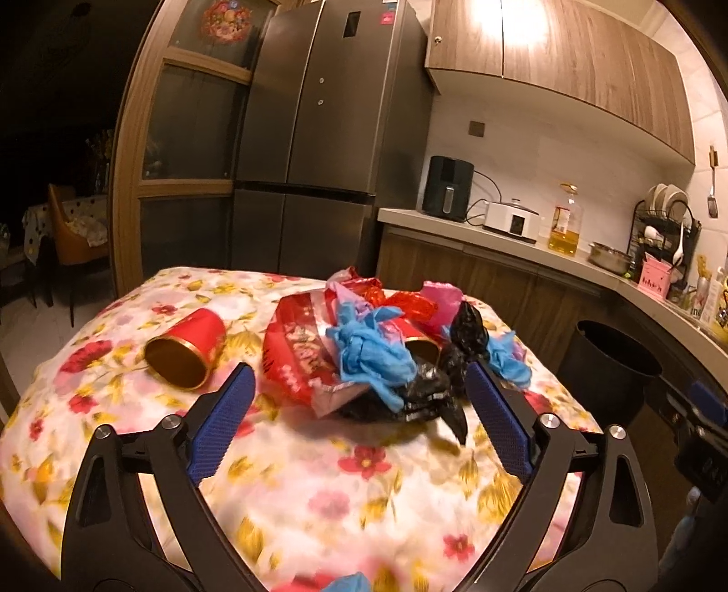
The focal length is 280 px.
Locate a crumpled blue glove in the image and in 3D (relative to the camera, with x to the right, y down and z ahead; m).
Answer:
(371,353), at (0.009, 0.051, 0.222)

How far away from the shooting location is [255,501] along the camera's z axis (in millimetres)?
140

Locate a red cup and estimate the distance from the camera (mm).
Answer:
(189, 348), 208 mm

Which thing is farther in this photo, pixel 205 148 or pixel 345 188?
pixel 205 148

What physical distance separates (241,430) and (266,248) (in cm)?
105.8

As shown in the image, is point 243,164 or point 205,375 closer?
point 205,375

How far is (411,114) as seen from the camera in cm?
104.9

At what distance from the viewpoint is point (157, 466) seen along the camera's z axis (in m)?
0.045

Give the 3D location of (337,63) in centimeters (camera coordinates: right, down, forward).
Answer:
(-8.8, -86.5, 79.9)

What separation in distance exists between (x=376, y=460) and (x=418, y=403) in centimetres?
6.4

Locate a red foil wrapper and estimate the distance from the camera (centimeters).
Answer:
(296, 345), 27.6 centimeters

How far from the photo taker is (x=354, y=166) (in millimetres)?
898

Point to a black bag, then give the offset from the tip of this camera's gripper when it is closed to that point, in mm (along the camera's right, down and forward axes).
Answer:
[409,401], offset (44, 63, 98)

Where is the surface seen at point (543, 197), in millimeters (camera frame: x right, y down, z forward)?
(979, -493, 1191)

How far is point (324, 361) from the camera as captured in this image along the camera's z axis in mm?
248

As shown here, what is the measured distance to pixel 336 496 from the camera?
0.535 feet

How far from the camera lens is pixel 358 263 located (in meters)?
1.011

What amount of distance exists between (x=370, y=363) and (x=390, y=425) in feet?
0.263

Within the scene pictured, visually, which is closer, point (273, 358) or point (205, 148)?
point (273, 358)

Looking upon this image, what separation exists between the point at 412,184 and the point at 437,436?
1315mm

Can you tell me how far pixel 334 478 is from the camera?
17.8 centimetres
